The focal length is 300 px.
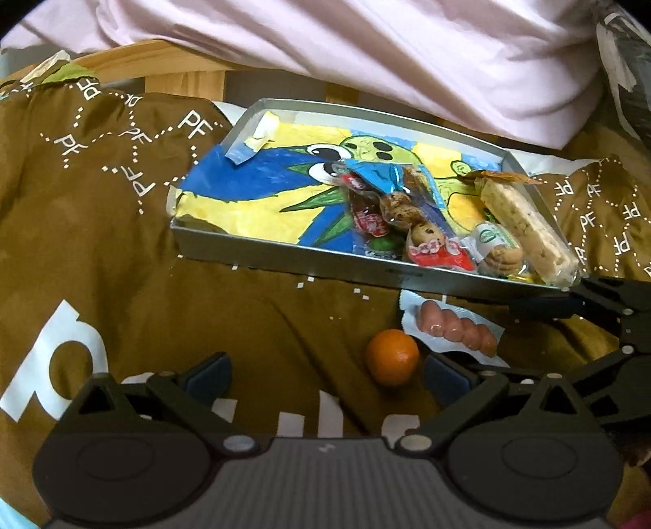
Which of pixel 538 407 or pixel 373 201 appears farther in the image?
pixel 373 201

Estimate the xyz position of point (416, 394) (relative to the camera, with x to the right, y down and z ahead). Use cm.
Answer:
(5.0, 6.4, 15.8)

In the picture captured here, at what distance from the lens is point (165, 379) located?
8.5 centimetres

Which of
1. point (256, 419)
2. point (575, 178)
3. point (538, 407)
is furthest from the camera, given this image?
point (575, 178)

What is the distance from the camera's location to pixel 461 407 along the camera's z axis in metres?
0.072

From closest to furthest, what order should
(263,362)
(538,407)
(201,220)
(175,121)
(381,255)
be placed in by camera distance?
(538,407) < (263,362) < (201,220) < (381,255) < (175,121)

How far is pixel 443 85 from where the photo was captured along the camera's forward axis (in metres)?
0.314

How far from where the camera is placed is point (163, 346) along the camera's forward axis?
14.6cm

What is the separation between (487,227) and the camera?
0.703ft

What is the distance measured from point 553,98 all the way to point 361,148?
402 mm

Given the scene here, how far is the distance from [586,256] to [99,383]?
445mm

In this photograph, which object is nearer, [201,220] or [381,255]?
[201,220]

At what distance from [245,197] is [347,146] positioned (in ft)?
0.487

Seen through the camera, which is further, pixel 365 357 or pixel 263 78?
pixel 263 78

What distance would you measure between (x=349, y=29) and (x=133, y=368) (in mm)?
399

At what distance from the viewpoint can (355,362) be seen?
0.559 feet

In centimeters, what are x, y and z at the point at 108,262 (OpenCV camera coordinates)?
(-13.3, -1.2, 14.7)

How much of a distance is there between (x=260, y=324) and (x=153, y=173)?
17.0cm

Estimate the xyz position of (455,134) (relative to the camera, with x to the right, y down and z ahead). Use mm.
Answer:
(171, -198, 342)

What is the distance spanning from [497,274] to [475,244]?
3.0 centimetres

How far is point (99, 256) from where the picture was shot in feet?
0.465

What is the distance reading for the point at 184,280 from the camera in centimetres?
19.0

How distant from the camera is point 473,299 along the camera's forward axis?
0.724ft
